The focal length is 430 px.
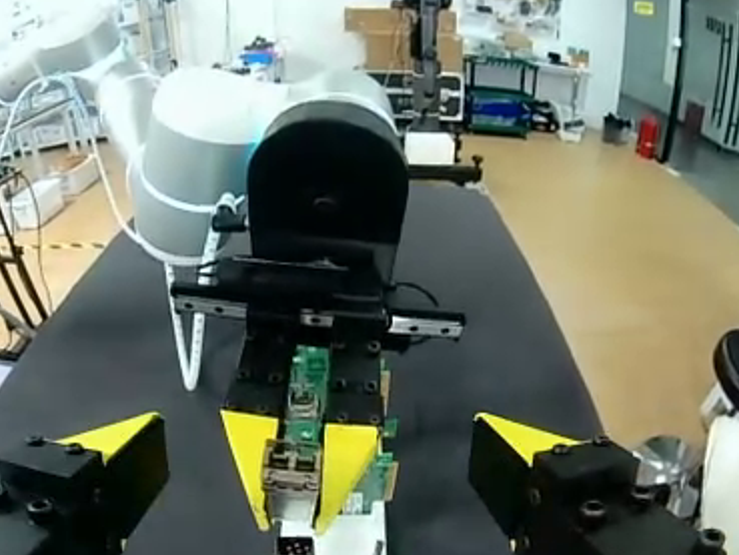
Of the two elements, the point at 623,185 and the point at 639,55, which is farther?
the point at 639,55

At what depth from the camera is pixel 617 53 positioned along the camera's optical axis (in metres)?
3.573

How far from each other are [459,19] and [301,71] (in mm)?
1596

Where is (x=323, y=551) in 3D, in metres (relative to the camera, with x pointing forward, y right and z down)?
(0.256, -0.029, 0.197)

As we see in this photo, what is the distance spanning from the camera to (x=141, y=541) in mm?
254

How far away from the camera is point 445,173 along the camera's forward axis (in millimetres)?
2256

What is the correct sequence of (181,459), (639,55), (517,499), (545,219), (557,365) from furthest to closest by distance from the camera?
1. (639,55)
2. (545,219)
3. (557,365)
4. (181,459)
5. (517,499)

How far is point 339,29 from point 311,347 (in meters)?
3.901

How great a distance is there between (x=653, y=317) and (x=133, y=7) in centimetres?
470.7

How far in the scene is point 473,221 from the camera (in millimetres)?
696

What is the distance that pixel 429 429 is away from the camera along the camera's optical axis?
1.210 feet

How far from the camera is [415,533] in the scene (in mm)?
283

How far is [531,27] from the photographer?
3.453 metres

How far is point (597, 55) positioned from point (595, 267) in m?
3.147

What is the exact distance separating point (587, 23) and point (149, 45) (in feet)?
14.488

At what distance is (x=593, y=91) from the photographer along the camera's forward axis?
149.98 inches

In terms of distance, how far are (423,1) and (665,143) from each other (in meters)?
3.046

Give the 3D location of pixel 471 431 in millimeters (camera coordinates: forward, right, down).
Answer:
(365, 96, 142)

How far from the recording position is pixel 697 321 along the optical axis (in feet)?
5.153

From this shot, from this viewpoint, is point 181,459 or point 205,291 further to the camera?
point 181,459

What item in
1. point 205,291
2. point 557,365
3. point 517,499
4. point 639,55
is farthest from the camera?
point 639,55

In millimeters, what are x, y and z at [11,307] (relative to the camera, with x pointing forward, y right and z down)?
(1588, -1823, 162)

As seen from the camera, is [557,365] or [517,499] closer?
[517,499]
